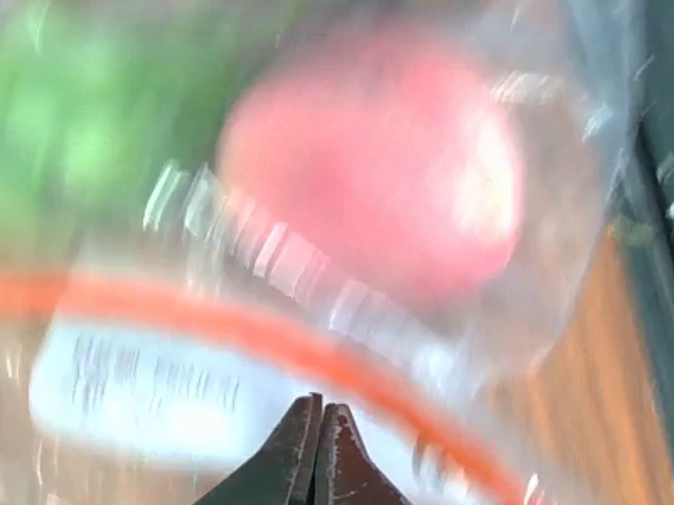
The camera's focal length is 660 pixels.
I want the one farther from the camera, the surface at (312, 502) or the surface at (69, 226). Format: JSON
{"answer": "surface at (69, 226)"}
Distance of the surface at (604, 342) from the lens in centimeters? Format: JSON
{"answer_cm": 21.1}
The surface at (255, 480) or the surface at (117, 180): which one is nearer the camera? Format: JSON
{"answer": "surface at (255, 480)"}
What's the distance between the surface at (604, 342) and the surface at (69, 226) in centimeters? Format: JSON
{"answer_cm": 17.1}
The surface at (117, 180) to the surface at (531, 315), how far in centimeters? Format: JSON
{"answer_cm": 13.5}
